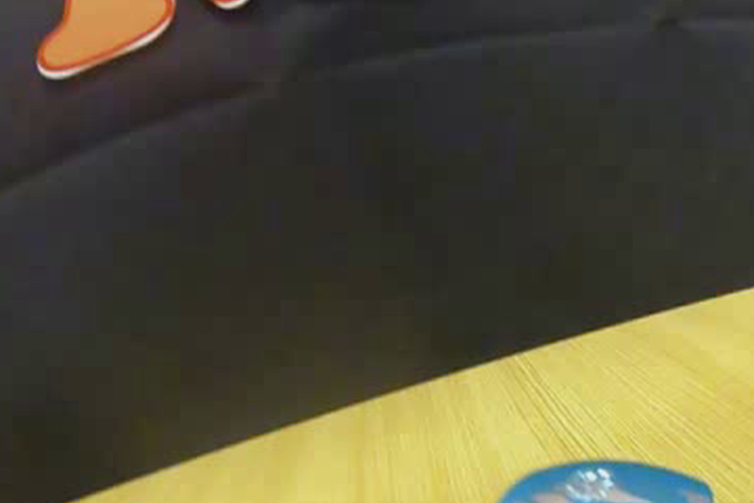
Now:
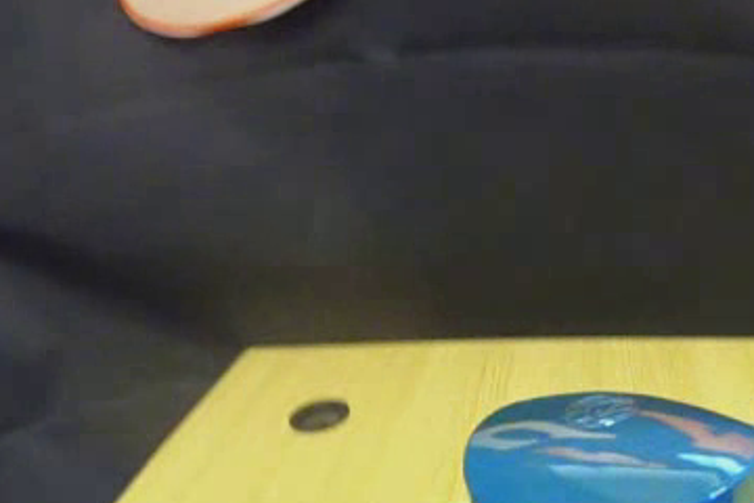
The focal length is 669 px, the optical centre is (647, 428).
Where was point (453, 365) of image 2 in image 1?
out of view
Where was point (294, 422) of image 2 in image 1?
out of view
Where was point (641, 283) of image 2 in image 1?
[206, 373]
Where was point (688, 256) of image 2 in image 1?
[234, 329]
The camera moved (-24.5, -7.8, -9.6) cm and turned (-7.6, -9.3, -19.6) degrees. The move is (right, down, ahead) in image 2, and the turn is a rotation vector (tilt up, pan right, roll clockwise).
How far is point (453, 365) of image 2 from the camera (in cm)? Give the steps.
In image 1: out of view, so can't triangulate
Depth by eye ≈ 63.7 cm
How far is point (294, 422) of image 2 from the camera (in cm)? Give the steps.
In image 1: out of view, so can't triangulate
Depth by eye ≈ 53.6 cm
